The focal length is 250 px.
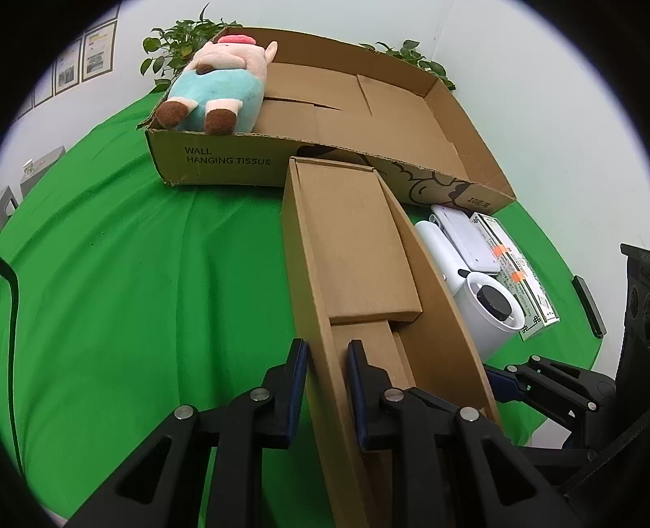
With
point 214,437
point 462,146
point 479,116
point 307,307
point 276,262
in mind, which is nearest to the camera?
point 214,437

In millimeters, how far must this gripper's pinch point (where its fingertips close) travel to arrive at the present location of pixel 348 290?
38

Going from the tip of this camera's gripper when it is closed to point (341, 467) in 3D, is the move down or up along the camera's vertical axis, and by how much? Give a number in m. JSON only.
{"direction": "down", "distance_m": 0.042}

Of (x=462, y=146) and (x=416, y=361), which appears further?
(x=462, y=146)

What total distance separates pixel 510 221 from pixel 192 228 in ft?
1.814

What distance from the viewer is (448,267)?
0.659 ft

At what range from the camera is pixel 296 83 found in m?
0.304

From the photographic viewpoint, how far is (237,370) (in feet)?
0.448

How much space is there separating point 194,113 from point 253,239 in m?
0.122

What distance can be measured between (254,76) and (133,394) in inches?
10.59

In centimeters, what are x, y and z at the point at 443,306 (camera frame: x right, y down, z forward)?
(7.2, 1.5, 13.8)

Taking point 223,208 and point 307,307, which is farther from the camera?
point 223,208

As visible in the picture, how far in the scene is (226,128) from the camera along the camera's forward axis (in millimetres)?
154

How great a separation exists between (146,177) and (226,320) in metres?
0.210

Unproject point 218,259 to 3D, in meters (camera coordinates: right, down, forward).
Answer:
(-0.078, -0.017, 0.178)

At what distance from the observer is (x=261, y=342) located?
151 mm

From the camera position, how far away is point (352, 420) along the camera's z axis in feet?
0.280

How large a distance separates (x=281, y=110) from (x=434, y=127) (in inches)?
11.15

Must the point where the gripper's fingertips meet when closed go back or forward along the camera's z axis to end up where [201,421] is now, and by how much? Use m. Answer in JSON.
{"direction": "back", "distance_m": 0.064}

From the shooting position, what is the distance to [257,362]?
143 mm

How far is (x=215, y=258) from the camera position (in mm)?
177

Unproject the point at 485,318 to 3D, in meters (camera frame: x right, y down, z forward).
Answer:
(0.109, 0.024, 0.141)

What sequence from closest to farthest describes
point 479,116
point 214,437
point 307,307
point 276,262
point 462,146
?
point 214,437 < point 307,307 < point 276,262 < point 462,146 < point 479,116

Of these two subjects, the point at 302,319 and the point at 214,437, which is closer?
the point at 214,437

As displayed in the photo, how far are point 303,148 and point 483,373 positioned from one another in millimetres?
204

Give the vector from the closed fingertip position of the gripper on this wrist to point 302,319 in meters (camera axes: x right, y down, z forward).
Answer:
(-0.011, -0.014, 0.008)

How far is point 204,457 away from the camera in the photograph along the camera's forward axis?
6.0 cm
